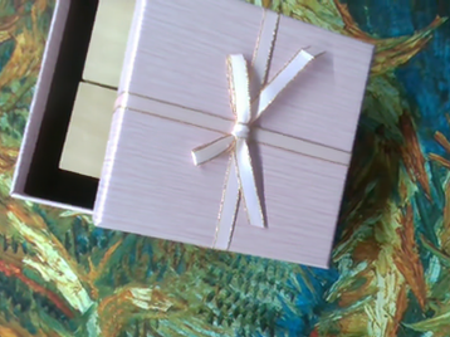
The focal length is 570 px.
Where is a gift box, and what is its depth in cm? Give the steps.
Pixel: (235, 93)
Endpoints: (37, 86), (350, 151)
Size in the image = √((350 − 37)² + (151 − 86)²) = 320 px
Real size ≈ 20.3 cm
Distance from the camera = focal length × real size / size in the image = 570 × 20.3 / 320 = 36.2 cm
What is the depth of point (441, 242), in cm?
42.6
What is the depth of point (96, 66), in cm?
36.7
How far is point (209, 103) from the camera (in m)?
0.34
